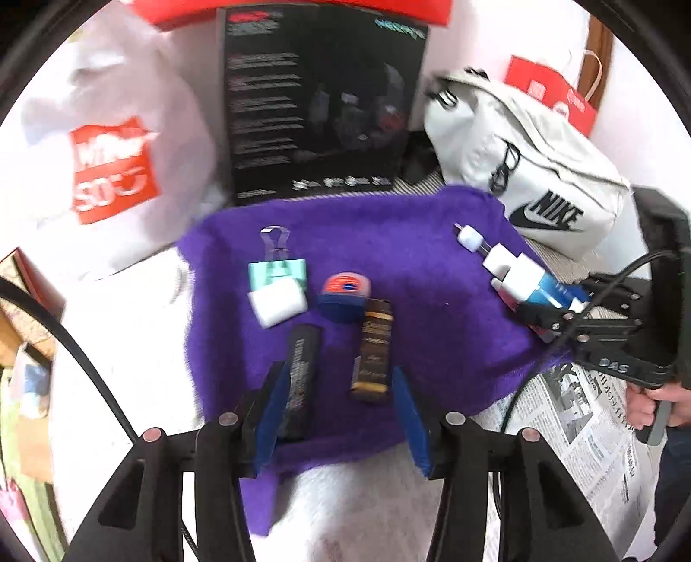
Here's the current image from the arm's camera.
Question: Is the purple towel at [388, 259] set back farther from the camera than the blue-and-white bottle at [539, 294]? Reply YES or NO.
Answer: YES.

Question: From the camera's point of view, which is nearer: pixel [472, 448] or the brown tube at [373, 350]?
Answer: Pixel [472, 448].

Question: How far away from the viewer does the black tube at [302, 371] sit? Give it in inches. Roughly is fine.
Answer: 6 in.

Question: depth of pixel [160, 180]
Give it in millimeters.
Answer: 162 mm.

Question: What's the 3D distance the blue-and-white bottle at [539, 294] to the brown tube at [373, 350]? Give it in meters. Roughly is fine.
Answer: 0.14 m.

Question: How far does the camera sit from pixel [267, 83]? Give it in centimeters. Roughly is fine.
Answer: 18 cm.

